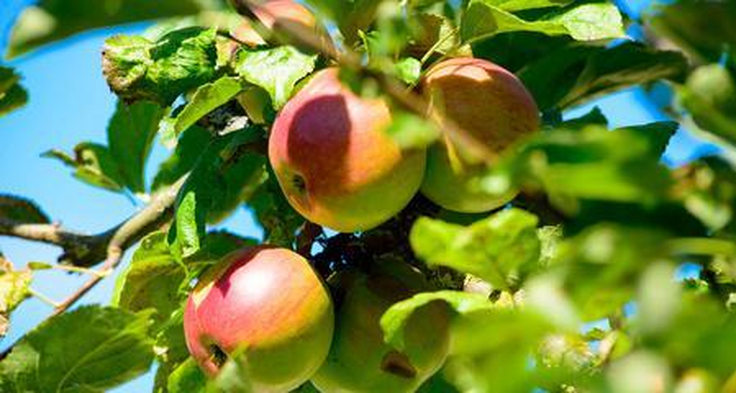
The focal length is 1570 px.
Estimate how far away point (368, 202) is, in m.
0.749
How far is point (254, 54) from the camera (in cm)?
79.2
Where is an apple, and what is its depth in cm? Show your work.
Pixel: (341, 158)
Opposite edges: (292, 99), (390, 216)
Size in pixels = √((390 - 292)² + (216 - 99)²) = 153 px
Physical size ≈ 7.4 cm
Depth = focal length × physical size / size in pixels = 1570 × 7.4 / 153 = 75.9 cm
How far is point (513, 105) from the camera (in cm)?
77.3
